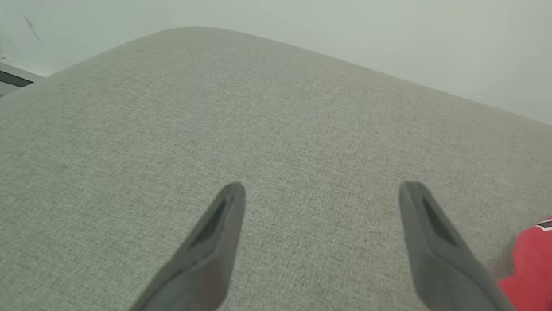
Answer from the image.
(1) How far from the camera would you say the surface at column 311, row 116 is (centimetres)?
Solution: Roughly 32.5 cm.
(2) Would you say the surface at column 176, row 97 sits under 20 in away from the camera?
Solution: Yes.
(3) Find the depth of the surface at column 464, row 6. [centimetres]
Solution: Close to 52.9 cm.
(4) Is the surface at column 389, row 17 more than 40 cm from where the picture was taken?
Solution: Yes.
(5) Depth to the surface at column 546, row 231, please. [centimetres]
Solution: Close to 21.3 cm.
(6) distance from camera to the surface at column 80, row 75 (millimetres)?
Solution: Its depth is about 355 mm.
